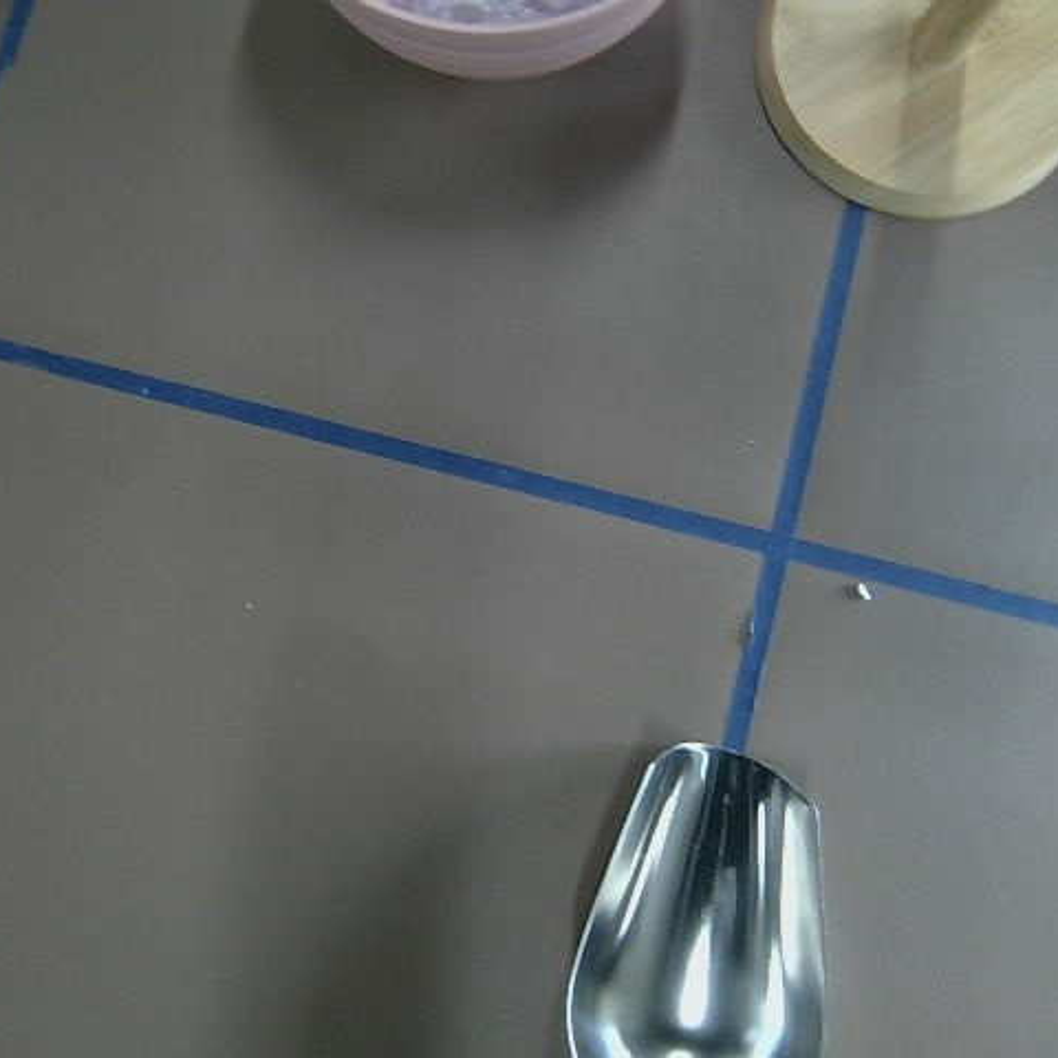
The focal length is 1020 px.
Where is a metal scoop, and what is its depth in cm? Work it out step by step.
Location: (699, 964)
Endpoints: (596, 900), (821, 900)
Size in the image = 821 − 596 = 225 px
Real size ≈ 9.4 cm
Distance from the camera = focal length × real size ÷ size in the image = 1020 × 9.4 ÷ 225 = 42.6 cm
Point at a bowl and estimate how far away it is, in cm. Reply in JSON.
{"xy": [468, 38], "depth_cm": 38.5}
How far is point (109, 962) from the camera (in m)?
0.428
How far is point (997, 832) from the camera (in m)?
0.423
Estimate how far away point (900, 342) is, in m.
0.452
